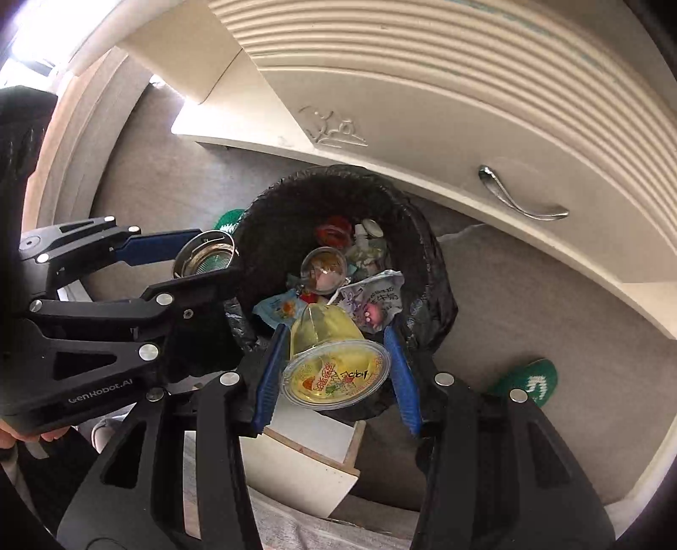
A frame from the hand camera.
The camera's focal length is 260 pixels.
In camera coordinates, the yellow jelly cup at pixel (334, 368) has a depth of 99 mm.
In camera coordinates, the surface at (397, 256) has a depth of 336 mm.
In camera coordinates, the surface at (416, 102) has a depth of 164 mm.
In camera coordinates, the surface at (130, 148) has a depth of 630 mm.
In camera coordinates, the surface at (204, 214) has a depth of 515 mm.
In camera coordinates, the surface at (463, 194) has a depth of 291 mm.
